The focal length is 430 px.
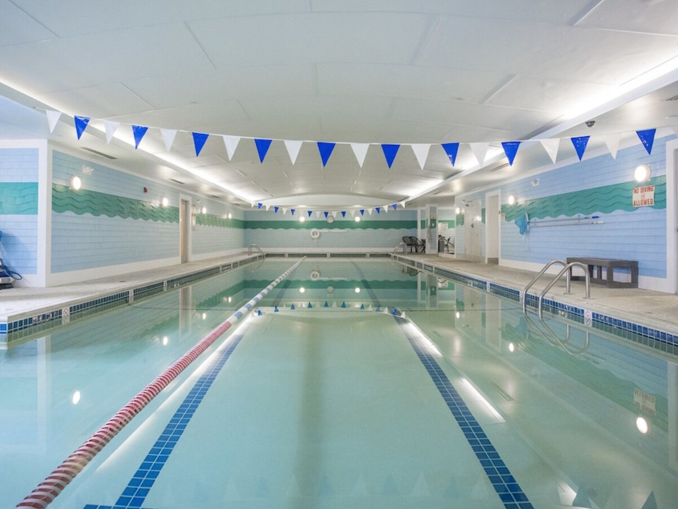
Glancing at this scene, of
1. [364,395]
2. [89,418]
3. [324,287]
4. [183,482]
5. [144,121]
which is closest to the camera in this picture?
[183,482]

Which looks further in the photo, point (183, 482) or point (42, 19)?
point (42, 19)

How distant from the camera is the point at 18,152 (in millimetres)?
6499

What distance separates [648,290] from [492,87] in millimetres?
4117

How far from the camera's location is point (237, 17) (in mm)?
3330

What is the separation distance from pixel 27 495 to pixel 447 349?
324cm

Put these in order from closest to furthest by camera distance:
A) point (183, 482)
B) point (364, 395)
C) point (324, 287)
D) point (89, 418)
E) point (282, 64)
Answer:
1. point (183, 482)
2. point (89, 418)
3. point (364, 395)
4. point (282, 64)
5. point (324, 287)

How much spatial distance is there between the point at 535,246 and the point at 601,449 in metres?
8.50

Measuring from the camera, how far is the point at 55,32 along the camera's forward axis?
341 centimetres

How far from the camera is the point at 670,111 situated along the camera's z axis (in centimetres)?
510

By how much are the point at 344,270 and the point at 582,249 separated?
254 inches

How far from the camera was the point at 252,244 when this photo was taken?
21491 millimetres

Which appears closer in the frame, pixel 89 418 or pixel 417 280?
pixel 89 418

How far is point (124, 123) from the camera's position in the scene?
19.2 feet

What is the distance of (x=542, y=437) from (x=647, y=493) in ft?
1.72

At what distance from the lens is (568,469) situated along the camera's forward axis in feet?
6.33

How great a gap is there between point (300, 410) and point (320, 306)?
12.5 ft

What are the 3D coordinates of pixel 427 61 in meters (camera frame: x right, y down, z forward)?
(0.84, -1.85, 4.17)

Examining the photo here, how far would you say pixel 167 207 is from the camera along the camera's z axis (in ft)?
37.4

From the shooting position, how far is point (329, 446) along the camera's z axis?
6.92ft

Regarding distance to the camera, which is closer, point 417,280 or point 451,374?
point 451,374

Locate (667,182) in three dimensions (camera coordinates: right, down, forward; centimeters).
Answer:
(461, -101, 629)

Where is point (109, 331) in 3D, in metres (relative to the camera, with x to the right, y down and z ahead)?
(-2.47, 0.83, 4.50)
